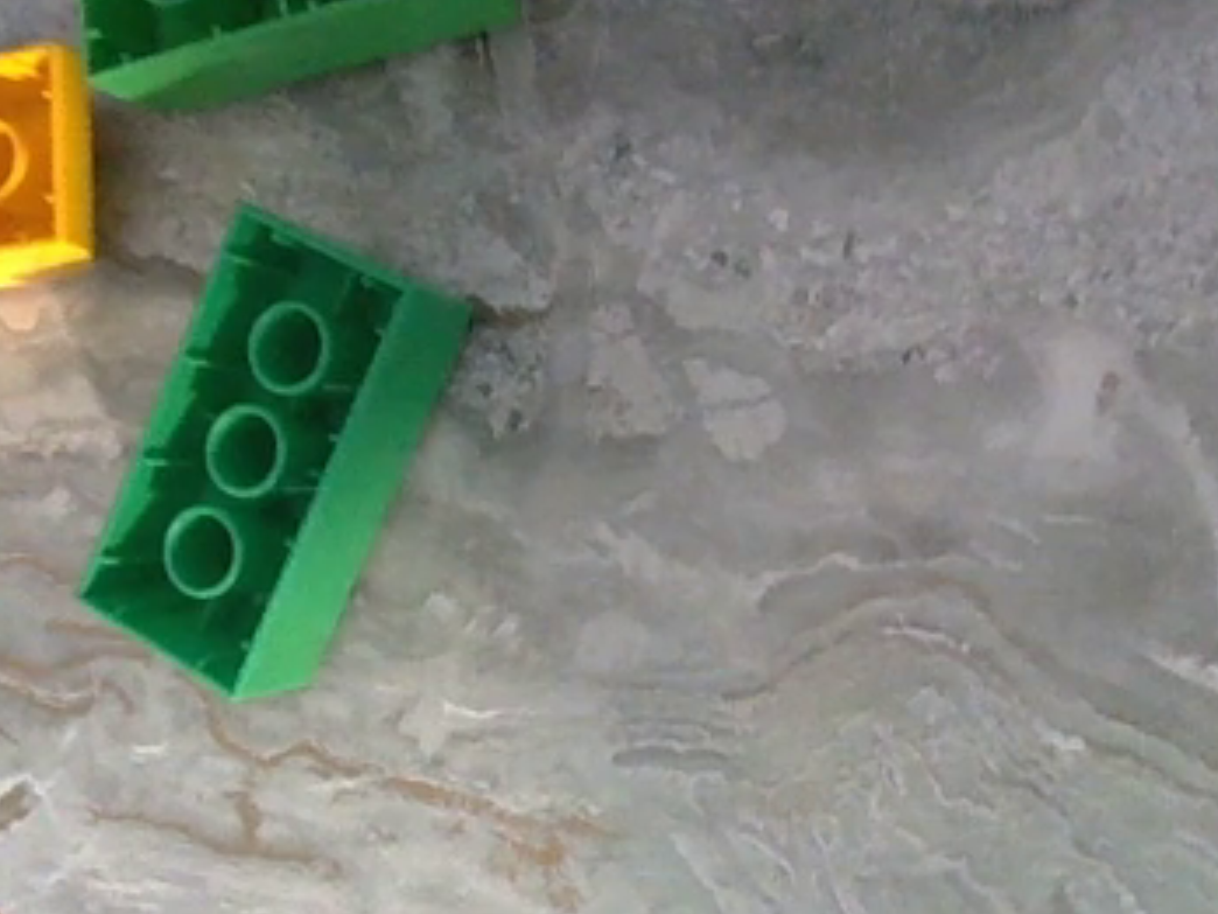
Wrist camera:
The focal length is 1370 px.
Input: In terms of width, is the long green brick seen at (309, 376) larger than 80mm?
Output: nope
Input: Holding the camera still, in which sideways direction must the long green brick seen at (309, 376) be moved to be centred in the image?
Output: right
